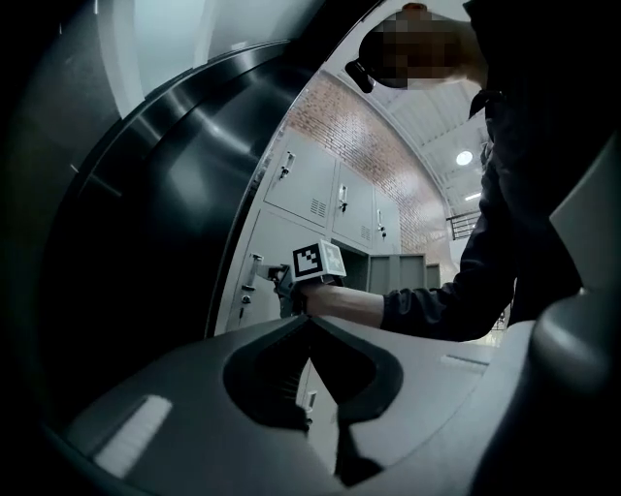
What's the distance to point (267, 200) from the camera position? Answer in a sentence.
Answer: Point (267, 200) is at a depth of 46.7 cm.
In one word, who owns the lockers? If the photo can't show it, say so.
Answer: Unknown
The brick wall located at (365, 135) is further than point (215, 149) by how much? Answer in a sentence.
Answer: From the camera, the brick wall located at (365, 135) is more distant than point (215, 149) by 174.6 cm.
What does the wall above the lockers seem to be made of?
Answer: Brick
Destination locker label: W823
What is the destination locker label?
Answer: W823
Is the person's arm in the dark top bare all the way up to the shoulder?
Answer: No, a dark sleeve covers most of the arm.
